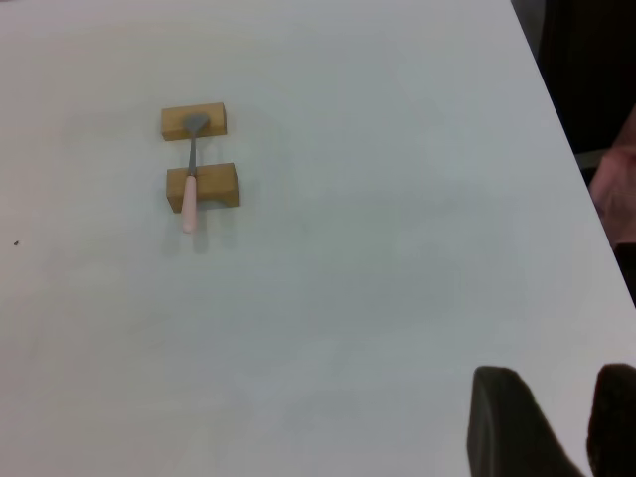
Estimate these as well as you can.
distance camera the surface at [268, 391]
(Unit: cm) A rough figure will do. The surface at [268, 391] sits about 47 cm away.
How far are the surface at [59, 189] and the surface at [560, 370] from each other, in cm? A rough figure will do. Roughly 46 cm in a straight line.
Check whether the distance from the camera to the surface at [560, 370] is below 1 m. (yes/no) yes
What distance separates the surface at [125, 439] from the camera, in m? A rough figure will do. Roughly 0.45 m.
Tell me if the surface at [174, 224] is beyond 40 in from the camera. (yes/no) no
